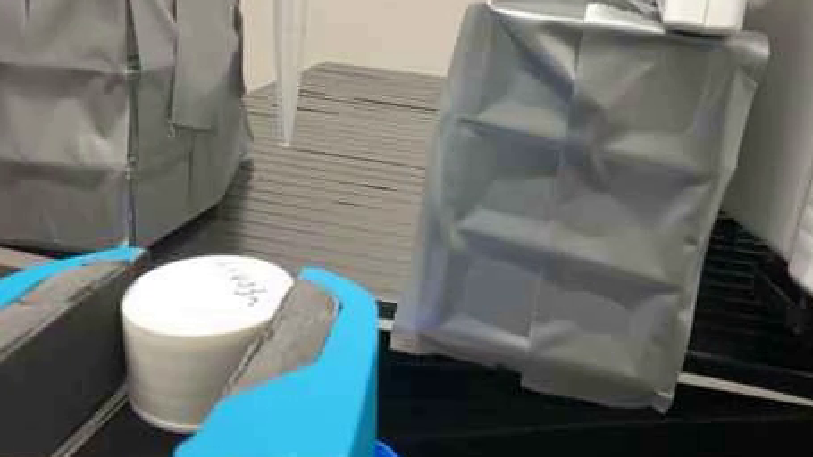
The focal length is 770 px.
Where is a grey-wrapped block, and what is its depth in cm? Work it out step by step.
Position in the image: (588, 132)
Endpoints: (441, 106), (725, 184)
Apparent size = √((725 − 441)² + (184 − 106)²) = 295 px
Actual size ≈ 8.5 cm
Depth = focal length × actual size ÷ apparent size = 770 × 8.5 ÷ 295 = 22.2 cm
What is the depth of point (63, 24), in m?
0.28
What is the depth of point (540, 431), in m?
0.48
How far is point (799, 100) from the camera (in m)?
0.24
